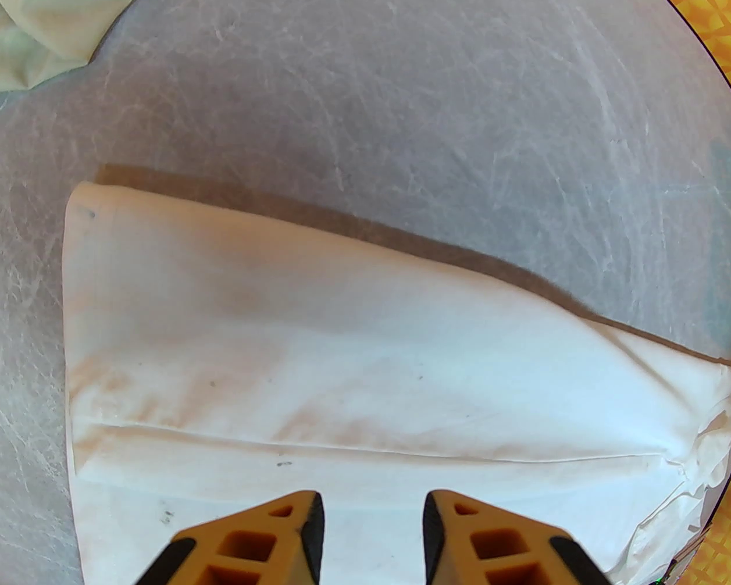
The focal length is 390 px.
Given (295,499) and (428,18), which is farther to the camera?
(428,18)

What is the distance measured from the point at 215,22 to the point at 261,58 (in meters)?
0.03

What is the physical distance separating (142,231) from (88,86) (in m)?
0.07

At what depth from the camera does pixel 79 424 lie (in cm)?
11.3

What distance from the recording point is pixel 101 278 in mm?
113

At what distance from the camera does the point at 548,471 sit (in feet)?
0.64

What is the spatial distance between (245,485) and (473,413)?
10.6 cm

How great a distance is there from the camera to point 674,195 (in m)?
0.21

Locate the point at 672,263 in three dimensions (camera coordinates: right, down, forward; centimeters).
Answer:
(22.7, -2.4, 21.6)

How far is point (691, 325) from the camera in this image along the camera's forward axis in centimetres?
23.8

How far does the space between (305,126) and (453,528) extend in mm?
135

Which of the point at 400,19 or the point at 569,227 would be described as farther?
the point at 569,227

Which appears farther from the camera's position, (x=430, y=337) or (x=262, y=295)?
(x=430, y=337)

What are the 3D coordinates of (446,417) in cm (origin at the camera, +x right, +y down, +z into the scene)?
(3.7, 5.6, 16.6)

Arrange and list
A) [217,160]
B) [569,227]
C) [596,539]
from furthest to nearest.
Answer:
[596,539]
[569,227]
[217,160]

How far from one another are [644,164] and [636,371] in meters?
0.14

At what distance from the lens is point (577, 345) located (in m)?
0.19

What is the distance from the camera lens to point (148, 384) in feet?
0.42

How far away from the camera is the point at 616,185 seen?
0.19 metres

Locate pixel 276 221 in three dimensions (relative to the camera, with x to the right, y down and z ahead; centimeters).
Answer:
(-3.1, -2.5, 13.3)

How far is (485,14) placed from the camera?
5.96 inches

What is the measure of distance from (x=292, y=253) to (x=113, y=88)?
0.10m

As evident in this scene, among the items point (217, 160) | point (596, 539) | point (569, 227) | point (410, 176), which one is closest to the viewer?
point (217, 160)
